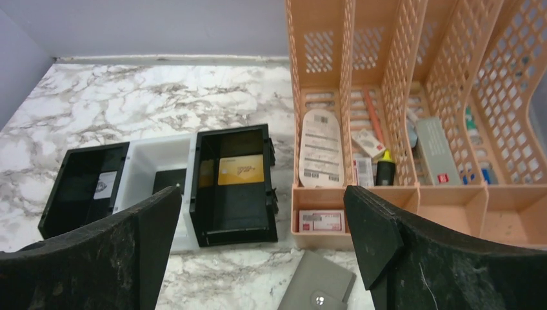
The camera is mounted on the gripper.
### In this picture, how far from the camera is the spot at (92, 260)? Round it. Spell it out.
Eight centimetres

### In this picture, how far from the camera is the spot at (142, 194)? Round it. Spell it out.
Forty-eight centimetres

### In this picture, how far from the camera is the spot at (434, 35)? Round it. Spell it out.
Forty-five centimetres

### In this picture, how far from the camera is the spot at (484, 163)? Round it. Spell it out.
Forty-four centimetres

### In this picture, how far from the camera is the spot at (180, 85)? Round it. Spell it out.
Sixty-four centimetres

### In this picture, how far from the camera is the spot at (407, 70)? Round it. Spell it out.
Thirty-eight centimetres

